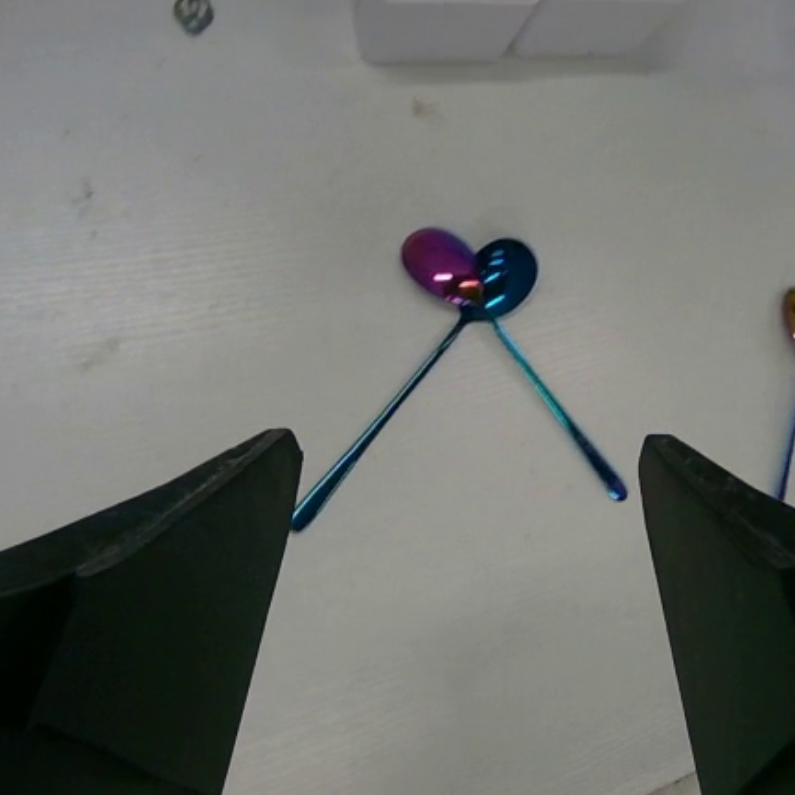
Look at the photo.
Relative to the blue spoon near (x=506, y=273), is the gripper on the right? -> No.
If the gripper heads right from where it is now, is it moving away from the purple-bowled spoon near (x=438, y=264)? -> Yes.
